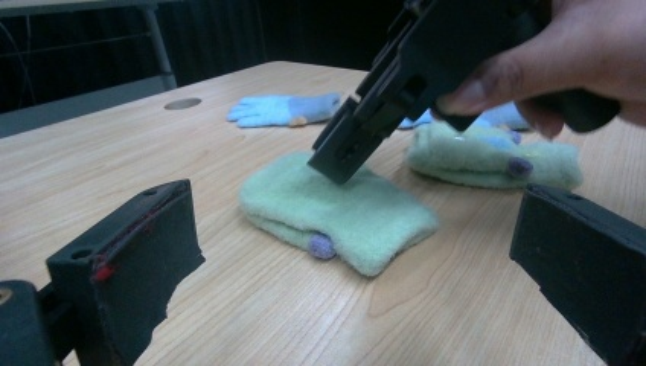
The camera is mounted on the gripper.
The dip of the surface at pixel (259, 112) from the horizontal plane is 8 degrees.
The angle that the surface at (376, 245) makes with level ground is 14 degrees.
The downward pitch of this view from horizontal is 31 degrees.
